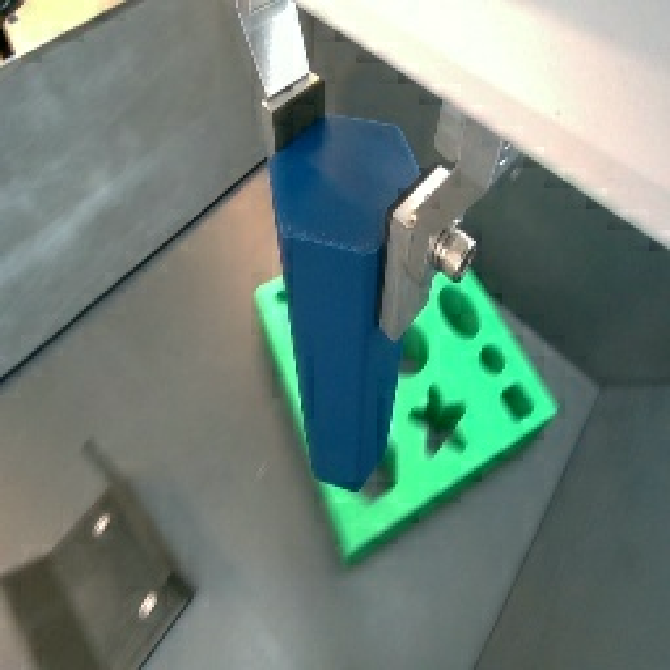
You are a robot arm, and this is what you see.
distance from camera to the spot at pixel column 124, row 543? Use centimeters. 37.8cm
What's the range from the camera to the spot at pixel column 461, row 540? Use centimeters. 39.0cm
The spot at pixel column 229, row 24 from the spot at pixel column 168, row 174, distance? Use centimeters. 19.0cm
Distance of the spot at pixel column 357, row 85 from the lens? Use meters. 0.524m
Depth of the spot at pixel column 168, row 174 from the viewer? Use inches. 21.2in
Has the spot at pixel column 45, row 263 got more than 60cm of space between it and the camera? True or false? False
